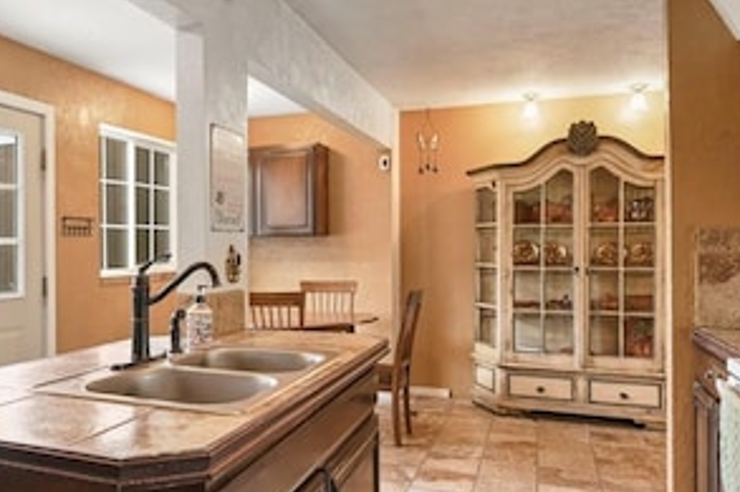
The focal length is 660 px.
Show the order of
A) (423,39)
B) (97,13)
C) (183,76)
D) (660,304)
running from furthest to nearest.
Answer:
(660,304) → (423,39) → (97,13) → (183,76)

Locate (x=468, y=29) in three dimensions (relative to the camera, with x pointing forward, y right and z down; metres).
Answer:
(3.75, 0.48, -1.17)

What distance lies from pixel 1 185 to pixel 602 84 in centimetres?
413

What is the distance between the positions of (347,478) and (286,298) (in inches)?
104

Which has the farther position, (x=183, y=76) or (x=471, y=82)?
(x=471, y=82)

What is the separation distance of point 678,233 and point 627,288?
2.00m

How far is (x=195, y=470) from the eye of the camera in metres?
1.01

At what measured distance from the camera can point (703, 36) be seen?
10.2 feet

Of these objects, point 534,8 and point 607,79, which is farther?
point 607,79

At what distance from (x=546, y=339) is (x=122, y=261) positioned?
313 cm

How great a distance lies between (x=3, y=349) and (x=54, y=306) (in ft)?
1.31

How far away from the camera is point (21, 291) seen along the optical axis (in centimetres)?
340

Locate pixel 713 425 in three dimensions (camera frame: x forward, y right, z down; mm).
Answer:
(2697, 1215, 661)

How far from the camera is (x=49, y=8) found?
2892mm

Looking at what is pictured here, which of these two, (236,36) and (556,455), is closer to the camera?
(236,36)

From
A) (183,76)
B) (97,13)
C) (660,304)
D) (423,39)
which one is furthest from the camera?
(660,304)

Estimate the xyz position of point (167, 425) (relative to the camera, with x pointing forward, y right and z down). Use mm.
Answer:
(1167, -379, 331)

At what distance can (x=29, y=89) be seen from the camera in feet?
11.2

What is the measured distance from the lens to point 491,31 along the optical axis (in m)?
3.82

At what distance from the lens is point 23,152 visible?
11.2 ft

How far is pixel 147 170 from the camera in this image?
4.70 meters

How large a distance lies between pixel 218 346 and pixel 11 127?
7.08 ft

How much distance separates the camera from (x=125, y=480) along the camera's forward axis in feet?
3.15
